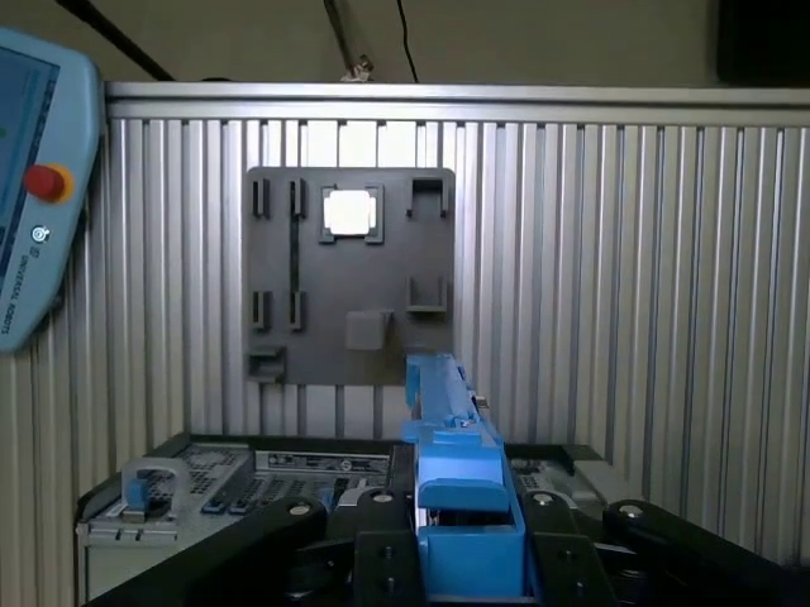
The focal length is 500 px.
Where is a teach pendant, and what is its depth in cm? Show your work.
Pixel: (38, 215)
Edges: (52, 43), (52, 305)
Apparent size = 305 − 43 = 262 px
Real size ≈ 24.3 cm
Depth = focal length × real size ÷ apparent size = 500 × 24.3 ÷ 262 = 46.4 cm
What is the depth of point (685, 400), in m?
0.509
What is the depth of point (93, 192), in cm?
50.0
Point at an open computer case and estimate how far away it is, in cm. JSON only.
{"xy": [255, 486], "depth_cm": 42.6}
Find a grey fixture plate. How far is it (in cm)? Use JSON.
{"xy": [305, 343], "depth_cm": 50.0}
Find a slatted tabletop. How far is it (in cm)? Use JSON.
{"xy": [633, 253], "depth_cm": 50.7}
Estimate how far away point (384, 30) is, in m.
1.269
